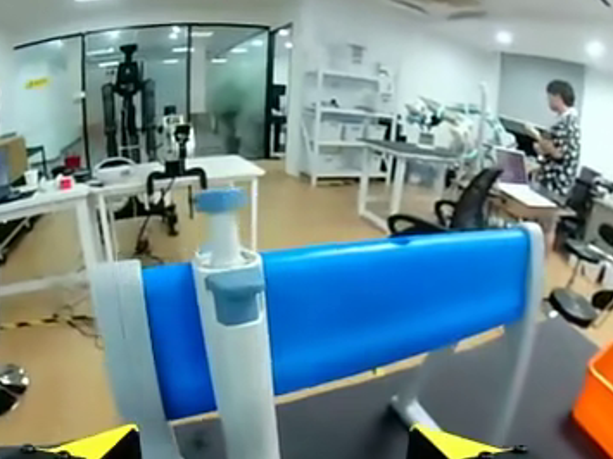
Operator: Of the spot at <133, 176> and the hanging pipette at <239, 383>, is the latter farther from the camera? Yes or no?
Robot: no
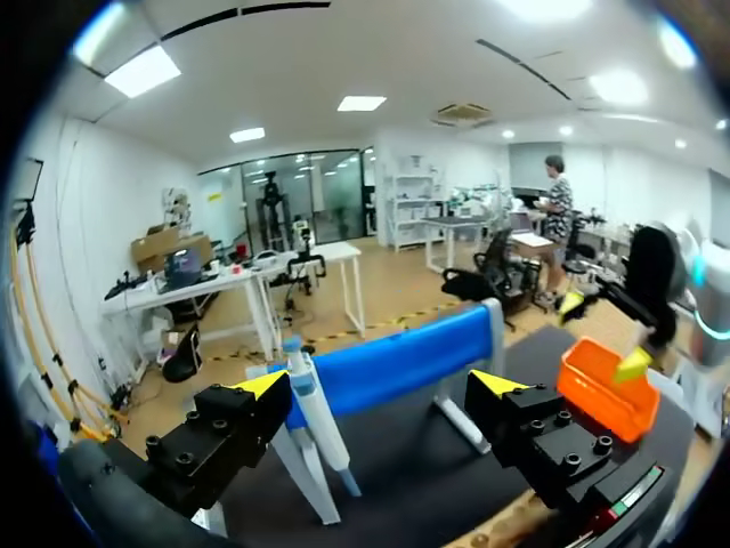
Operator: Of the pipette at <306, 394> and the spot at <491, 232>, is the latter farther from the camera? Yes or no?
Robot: yes
